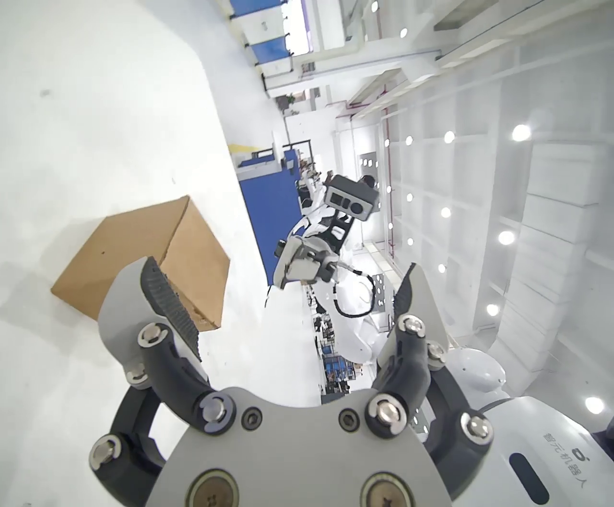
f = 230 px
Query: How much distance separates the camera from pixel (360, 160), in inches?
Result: Somewhere near 245 in.
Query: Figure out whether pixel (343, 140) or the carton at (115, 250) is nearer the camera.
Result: The carton at (115, 250).
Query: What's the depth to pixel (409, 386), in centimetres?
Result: Approximately 6 cm.
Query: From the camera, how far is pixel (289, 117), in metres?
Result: Around 5.87 m.
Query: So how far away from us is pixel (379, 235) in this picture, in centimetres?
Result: 662 cm from the camera.
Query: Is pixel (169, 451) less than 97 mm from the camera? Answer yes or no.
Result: no
